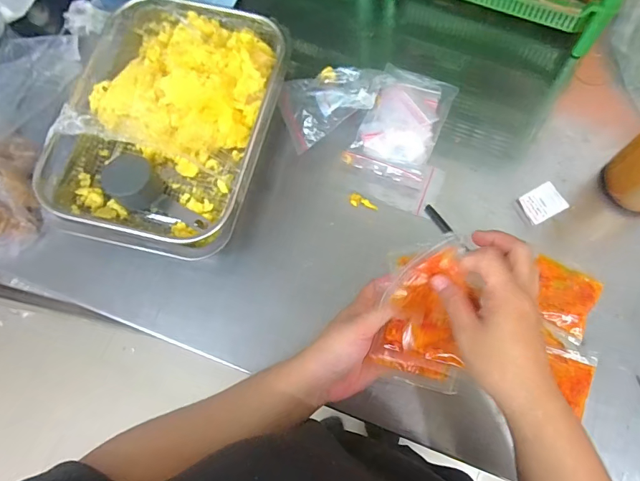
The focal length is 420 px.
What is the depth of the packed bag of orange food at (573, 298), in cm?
47.2
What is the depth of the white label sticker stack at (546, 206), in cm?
49.8
